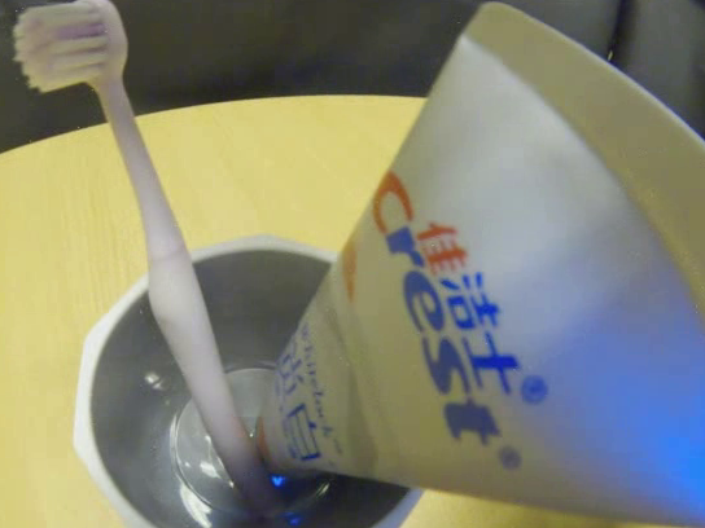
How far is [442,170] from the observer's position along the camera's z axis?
0.045 metres

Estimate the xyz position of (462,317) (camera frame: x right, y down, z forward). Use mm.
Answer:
(12, 6, 43)

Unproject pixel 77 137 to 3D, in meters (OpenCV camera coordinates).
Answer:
(-0.205, -0.130, 0.266)

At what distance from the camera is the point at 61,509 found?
117 mm

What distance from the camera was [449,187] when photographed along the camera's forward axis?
0.044 meters

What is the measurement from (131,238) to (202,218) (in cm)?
4.5

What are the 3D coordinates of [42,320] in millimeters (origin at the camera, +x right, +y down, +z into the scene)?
(-158, 25, 168)

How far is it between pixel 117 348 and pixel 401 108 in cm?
39.5

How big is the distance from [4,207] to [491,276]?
0.300 meters

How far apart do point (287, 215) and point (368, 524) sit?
0.216 metres

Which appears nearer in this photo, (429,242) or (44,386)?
(429,242)

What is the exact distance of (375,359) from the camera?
55 mm

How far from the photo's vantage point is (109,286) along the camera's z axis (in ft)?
0.627

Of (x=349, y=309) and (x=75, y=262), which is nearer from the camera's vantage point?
(x=349, y=309)

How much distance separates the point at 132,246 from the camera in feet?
0.692

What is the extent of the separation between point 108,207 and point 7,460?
0.178 metres

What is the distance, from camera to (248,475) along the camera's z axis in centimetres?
9.0

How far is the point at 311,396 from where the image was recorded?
7.3cm

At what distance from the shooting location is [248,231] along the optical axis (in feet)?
0.791

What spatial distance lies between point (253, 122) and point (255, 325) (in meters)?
0.254

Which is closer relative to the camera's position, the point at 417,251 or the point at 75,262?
the point at 417,251
